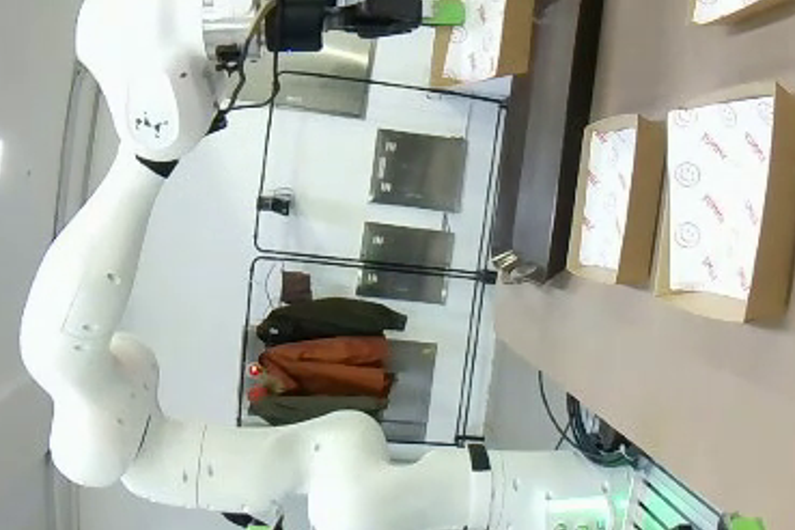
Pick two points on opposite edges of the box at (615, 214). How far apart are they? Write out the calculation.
Real size ≈ 14.8 cm
Opposite edges: (607, 283), (629, 116)
Size in pixels = sqrt((629 - 607)^2 + (283 - 116)^2) = 168 px
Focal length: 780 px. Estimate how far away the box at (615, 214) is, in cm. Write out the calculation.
Distance = focal length * real size / size in pixels = 780 * 14.8 / 168 = 68.7 cm
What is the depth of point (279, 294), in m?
4.261
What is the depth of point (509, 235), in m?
1.082
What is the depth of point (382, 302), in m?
4.404
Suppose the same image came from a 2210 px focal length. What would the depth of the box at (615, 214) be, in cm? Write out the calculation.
Distance = focal length * real size / size in pixels = 2210 * 14.8 / 168 = 194.7 cm
